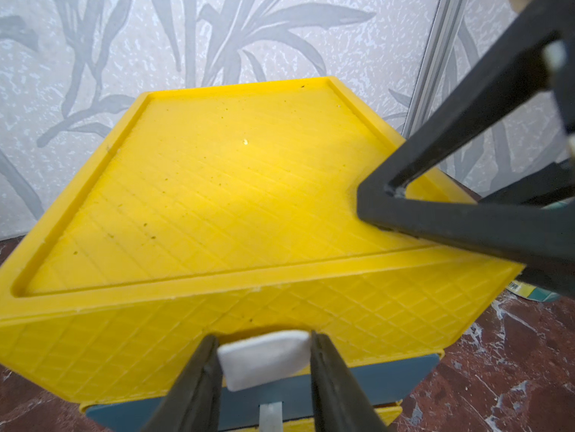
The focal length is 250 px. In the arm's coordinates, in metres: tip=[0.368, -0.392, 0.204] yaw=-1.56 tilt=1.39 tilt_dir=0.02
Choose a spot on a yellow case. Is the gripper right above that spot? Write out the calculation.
Yellow case: pixel (203, 231)
Going straight down, the gripper lands at: (265, 347)
Error right in the image ≈ -0.025 m
Error up in the image ≈ 0.032 m
Image right, in the arm's axes = (cos(yaw), sin(yaw)) = (cos(-1.56), sin(-1.56)) = (0.011, -1.000)
Image up, in the arm's axes = (-sin(yaw), cos(yaw)) = (1.000, 0.011)
Move = error right × image right + error up × image up = -0.025 × (0.011, -1.000) + 0.032 × (1.000, 0.011) = (0.032, 0.025) m
Goal = tip + move = (0.368, -0.392) + (0.032, 0.025) = (0.400, -0.367) m
Length of the move = √(0.032² + 0.025²) = 0.041 m
Lined up (within 0.02 m)? 0.041 ≥ 0.02, so no
